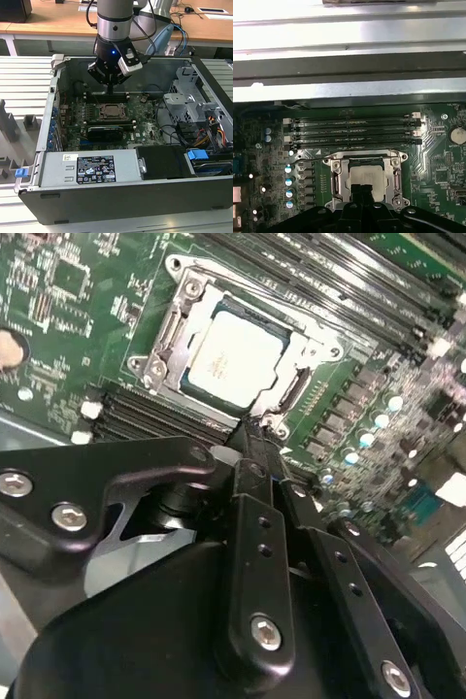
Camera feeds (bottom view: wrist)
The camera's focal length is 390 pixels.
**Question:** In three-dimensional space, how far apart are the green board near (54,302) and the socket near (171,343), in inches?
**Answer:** around 2.5 in

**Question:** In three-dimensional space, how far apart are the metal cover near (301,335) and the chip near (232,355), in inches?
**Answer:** around 1.4 in

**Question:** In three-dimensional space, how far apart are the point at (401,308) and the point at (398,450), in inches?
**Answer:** around 3.4 in

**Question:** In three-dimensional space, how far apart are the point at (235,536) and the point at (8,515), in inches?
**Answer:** around 1.7 in

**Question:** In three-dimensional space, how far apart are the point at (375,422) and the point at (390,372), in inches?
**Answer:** around 1.1 in

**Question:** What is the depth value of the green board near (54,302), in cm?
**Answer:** around 19.5 cm

